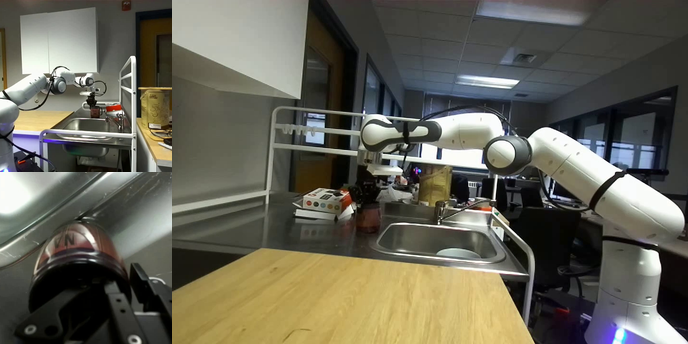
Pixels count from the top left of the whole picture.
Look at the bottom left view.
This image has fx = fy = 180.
The spot at pixel (11, 204) is at a depth of 33.2 cm.
From the lens, the spot at pixel (170, 199) is about 29.7 cm away.
The difference in camera distance, the spot at pixel (13, 284) minus the spot at pixel (154, 200), is 5.1 cm.
As the crow flies, the spot at pixel (76, 182) to the spot at pixel (60, 215) is 13.9 cm.
From the viewpoint of this photo, the spot at pixel (17, 181) is 33.0 cm away.
The depth of the spot at pixel (60, 215) is 22.4 cm.
Seen from the camera, the spot at pixel (76, 182) lies at a depth of 33.1 cm.
